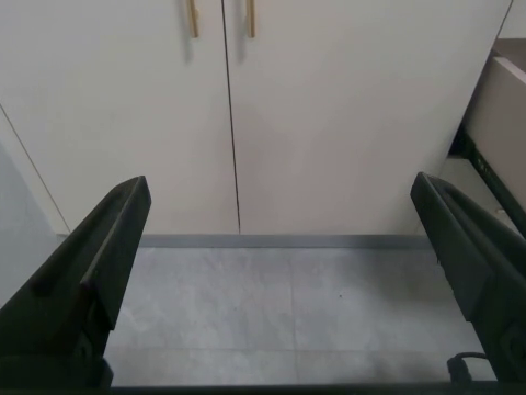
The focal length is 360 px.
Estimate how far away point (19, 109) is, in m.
0.62
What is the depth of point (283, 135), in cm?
66.0
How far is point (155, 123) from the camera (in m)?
0.64
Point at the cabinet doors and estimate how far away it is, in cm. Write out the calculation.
Pixel: (235, 98)
Edge pixels: (232, 116), (461, 116)
Span in pixels = 461 - 232 = 229 px
Physical span ≈ 40.7 cm
Depth = focal length · physical span / span in pixels = 360 · 40.7 / 229 = 64.0 cm
